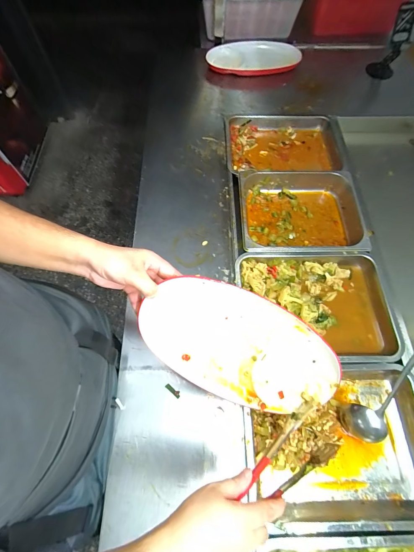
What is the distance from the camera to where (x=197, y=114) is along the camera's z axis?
880 mm

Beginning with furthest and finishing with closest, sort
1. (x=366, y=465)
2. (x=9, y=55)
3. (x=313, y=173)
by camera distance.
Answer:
1. (x=9, y=55)
2. (x=313, y=173)
3. (x=366, y=465)

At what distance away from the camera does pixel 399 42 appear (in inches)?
33.70

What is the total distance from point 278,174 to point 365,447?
2.190 ft

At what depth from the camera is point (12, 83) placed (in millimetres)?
1465

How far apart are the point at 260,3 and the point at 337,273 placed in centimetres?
96.9

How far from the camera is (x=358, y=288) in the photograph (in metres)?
0.636

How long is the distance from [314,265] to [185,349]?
0.393 meters

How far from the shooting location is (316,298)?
0.628 meters

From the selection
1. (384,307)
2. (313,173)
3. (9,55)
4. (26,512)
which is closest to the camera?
(26,512)

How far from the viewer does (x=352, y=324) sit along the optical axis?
60.2 cm

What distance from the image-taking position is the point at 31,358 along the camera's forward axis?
0.275 meters

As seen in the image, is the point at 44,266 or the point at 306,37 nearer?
the point at 44,266

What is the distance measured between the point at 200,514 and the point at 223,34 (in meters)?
1.336

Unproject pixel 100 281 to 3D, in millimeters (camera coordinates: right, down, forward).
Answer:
(-153, 8, 378)

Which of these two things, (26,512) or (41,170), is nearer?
(26,512)

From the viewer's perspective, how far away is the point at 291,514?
455 mm

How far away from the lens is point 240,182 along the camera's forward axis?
2.373ft

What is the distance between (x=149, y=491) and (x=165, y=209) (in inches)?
23.98

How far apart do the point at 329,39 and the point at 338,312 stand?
109.8cm

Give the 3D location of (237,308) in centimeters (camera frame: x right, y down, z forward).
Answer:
(4.8, 5.0, 41.4)

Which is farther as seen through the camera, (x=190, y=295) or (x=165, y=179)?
(x=165, y=179)

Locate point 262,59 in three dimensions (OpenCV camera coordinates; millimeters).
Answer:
(201, -779, 947)
